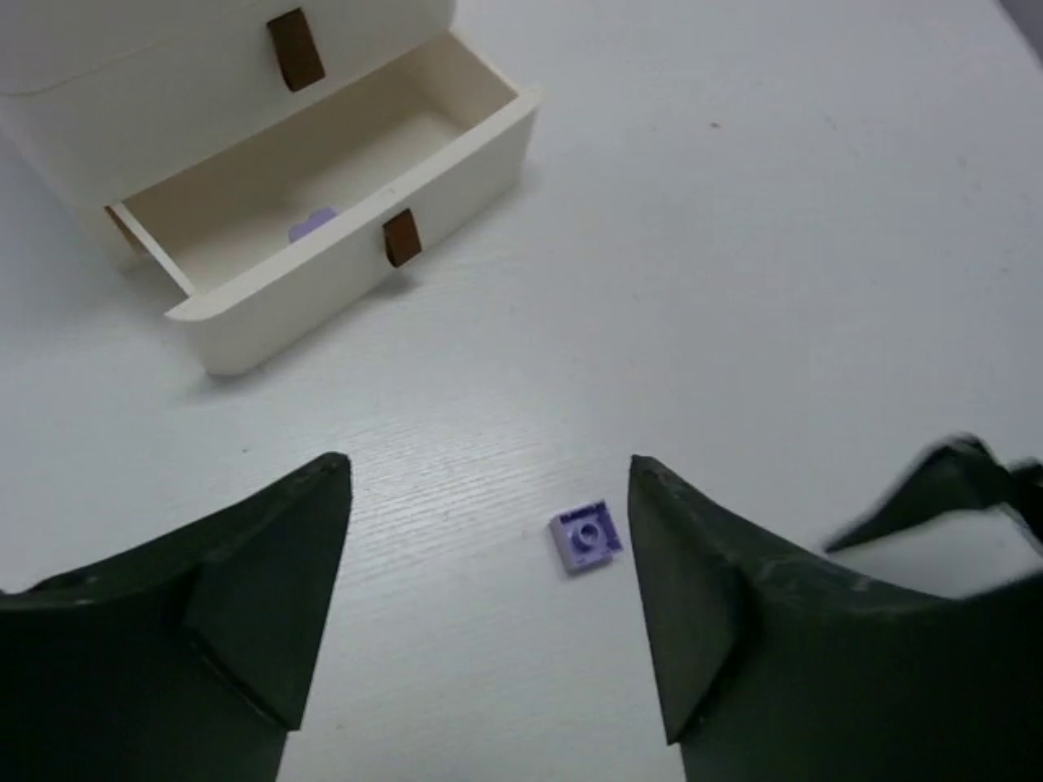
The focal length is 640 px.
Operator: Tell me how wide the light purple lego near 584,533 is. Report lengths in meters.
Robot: I'd say 0.037 m.
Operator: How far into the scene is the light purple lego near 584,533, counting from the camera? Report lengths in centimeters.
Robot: Roughly 38.1 cm.
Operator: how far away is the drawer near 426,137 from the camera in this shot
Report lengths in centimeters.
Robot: The camera is 47.2 cm from the drawer near 426,137.
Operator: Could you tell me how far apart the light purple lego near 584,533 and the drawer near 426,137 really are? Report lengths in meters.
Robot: Close to 0.307 m.
